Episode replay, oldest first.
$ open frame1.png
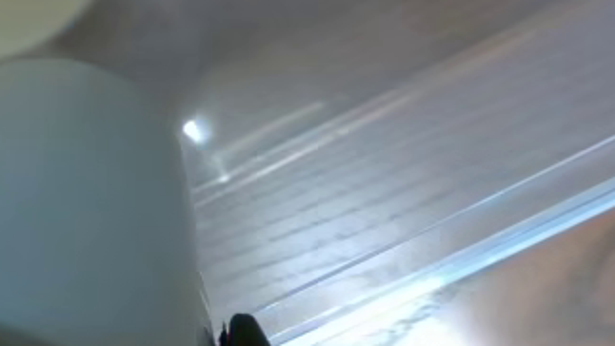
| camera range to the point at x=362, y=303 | 24.8 centimetres |
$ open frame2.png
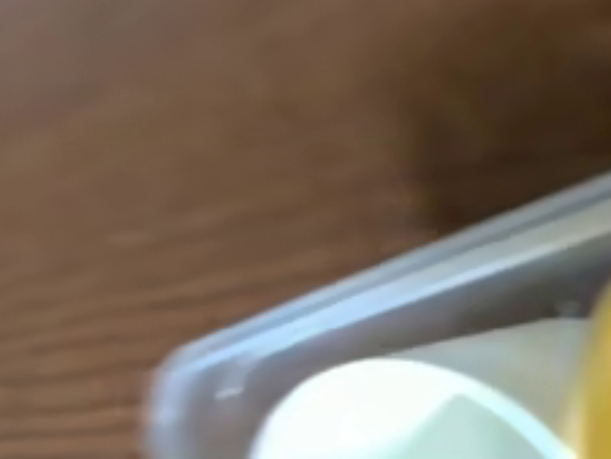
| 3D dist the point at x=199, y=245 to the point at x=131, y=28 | 7.8 centimetres |
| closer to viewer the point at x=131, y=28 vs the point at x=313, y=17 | The point at x=313, y=17 |
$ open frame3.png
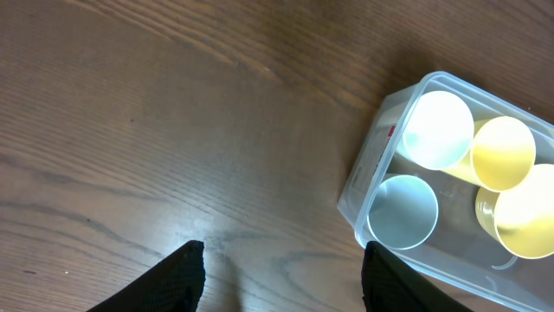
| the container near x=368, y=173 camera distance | 29.5 centimetres |
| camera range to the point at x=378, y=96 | 35.8 centimetres |
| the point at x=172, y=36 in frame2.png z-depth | 29.4 centimetres |
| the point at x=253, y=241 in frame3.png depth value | 35.9 centimetres |
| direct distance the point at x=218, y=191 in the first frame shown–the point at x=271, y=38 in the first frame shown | 5.8 centimetres |
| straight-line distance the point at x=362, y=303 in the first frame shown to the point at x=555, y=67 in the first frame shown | 11.0 centimetres |
